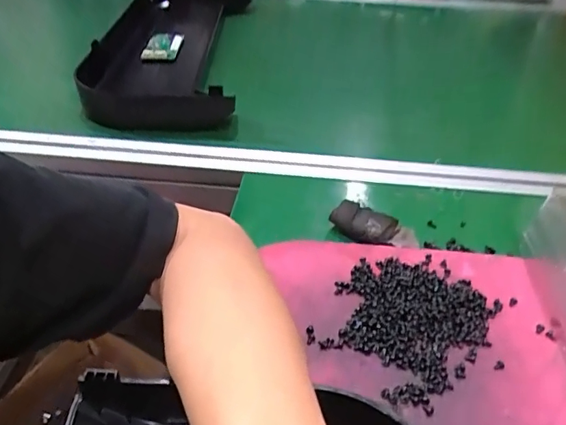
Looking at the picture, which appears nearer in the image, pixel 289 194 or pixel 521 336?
pixel 521 336

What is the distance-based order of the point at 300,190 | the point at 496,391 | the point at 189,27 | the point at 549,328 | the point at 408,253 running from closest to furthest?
the point at 496,391 → the point at 549,328 → the point at 408,253 → the point at 300,190 → the point at 189,27

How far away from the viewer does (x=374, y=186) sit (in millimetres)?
468

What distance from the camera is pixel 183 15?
88.7 centimetres

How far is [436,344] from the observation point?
313 mm

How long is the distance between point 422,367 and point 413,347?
1.4cm

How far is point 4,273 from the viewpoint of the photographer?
24.0 centimetres

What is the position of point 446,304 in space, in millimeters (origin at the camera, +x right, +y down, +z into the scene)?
(112, 62, 333)

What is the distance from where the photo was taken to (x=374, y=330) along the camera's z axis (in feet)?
1.043

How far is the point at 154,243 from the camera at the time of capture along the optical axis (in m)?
0.282

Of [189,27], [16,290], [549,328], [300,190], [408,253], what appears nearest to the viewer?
[16,290]

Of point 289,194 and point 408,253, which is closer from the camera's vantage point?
point 408,253

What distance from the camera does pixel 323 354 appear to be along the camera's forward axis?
312 millimetres

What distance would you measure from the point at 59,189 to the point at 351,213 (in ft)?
0.735

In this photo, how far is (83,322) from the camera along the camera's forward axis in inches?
10.99

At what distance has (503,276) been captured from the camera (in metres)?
0.358

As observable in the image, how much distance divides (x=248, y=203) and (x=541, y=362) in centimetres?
29.8

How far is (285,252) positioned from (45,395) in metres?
0.775

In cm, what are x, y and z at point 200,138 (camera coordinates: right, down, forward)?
(-9.4, -8.5, 56.2)

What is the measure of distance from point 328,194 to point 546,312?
0.675 feet

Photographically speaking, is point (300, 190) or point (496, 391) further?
point (300, 190)

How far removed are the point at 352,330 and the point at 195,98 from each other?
34.2 centimetres

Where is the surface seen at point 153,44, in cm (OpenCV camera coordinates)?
(-19.5, -25.3, 73.9)
